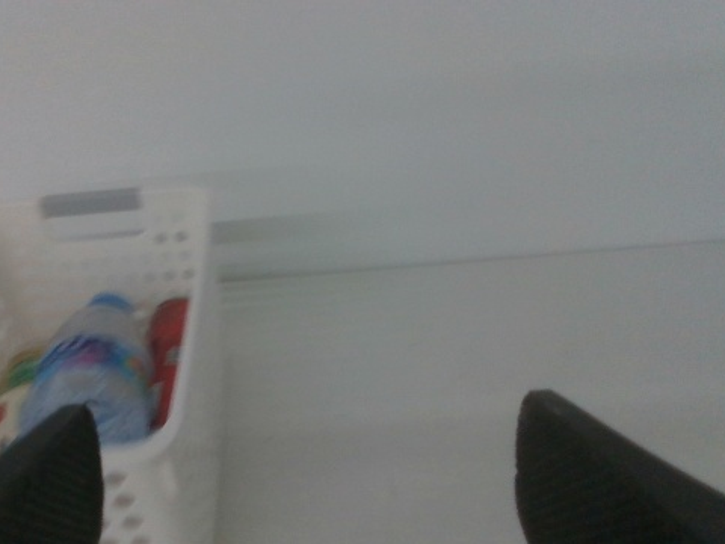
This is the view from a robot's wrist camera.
From the end effector fingertips to the dustbin near 189,348 it is twenty centimetres.
The fingertips would draw level with the yellow tea bottle near 8,416 after a forward move of twenty-seven centimetres.
Taken left-right from the claw, the yellow tea bottle near 8,416 is located eighteen centimetres left.
